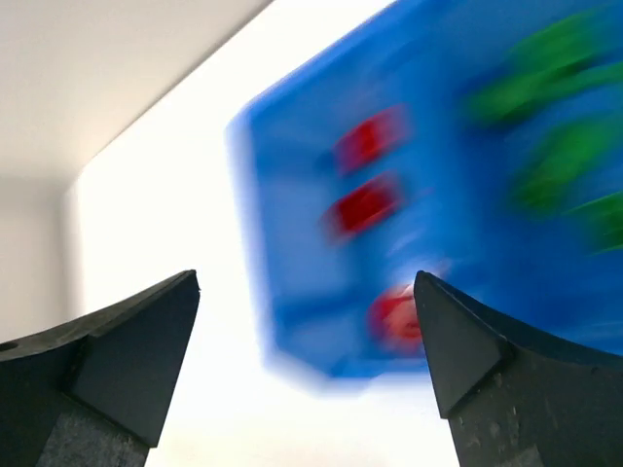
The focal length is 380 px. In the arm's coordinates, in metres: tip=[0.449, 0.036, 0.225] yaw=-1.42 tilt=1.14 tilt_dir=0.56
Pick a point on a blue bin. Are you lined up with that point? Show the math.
Blue bin: pixel (422, 53)
Going straight down, the gripper lands at: (480, 278)
Error right in the image ≈ 0.012 m (as if seen from straight overhead; perspective puts the point's pixel left of the landing spot)
Error up in the image ≈ 0.130 m
Image right, in the arm's axes = (cos(yaw), sin(yaw)) = (cos(-1.42), sin(-1.42)) = (0.150, -0.989)
Image up, in the arm's axes = (-sin(yaw), cos(yaw)) = (0.989, 0.150)
Move = error right * image right + error up * image up = 0.012 * (0.150, -0.989) + 0.130 * (0.989, 0.150) = (0.130, 0.008) m
New position = tip + move = (0.449, 0.036) + (0.130, 0.008) = (0.579, 0.044) m
Distance to move = sqrt(0.130^2 + 0.008^2) = 0.130 m
Lined up (within 0.02 m)? 0.130 >= 0.02, so no
